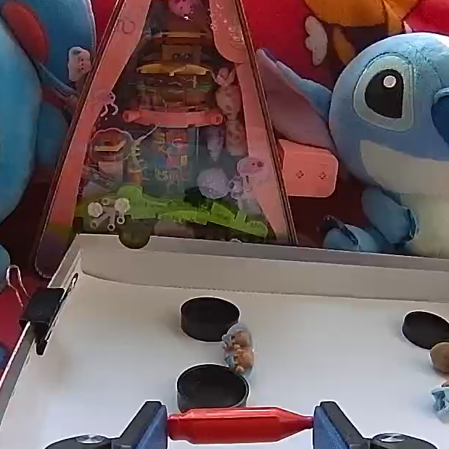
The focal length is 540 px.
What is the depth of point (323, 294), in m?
0.361
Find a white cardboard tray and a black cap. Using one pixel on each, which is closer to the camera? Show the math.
White cardboard tray: at (325, 315), depth ≈ 34.0 cm
Black cap: at (208, 319), depth ≈ 30.4 cm
Comparison: 30.4 < 34.0
Answer: black cap
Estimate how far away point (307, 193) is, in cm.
37.6
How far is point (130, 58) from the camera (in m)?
0.304
